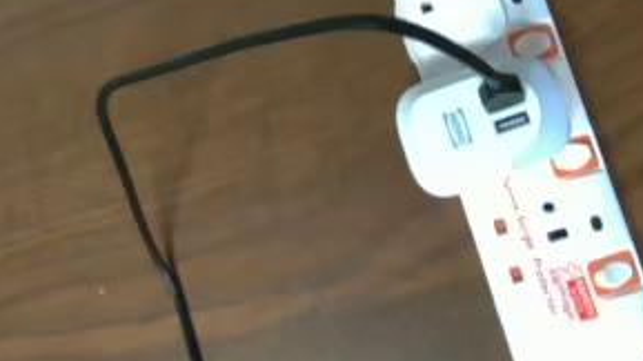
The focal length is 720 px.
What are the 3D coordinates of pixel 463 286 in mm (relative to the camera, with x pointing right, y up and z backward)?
(69, -51, -349)

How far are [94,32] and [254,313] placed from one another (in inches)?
7.13

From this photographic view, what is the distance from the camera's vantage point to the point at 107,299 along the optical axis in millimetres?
392

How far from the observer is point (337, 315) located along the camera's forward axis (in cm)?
36.3

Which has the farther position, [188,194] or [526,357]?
[188,194]

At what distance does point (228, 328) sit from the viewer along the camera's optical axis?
14.77 inches

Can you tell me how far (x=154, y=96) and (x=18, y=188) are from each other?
97 millimetres

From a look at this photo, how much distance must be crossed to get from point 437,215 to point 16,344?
245mm

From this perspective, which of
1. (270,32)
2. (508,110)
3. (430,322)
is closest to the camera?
(508,110)

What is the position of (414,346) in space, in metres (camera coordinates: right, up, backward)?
(0.046, -0.081, -0.353)

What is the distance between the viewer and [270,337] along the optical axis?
0.370 meters

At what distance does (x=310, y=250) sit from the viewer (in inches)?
14.48

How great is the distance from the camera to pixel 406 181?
0.359 meters

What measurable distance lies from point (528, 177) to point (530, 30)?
6.7 centimetres

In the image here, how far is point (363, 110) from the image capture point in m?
0.367

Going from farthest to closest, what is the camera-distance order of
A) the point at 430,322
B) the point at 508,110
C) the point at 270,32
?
the point at 270,32
the point at 430,322
the point at 508,110

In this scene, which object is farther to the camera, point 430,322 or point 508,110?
point 430,322

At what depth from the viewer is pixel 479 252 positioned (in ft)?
1.144

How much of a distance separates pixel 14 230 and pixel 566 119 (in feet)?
0.989

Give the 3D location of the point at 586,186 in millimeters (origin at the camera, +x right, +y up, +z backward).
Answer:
(117, -3, -319)

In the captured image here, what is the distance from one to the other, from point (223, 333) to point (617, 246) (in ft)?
0.645

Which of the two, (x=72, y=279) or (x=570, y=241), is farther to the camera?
(x=72, y=279)

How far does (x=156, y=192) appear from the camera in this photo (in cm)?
39.0
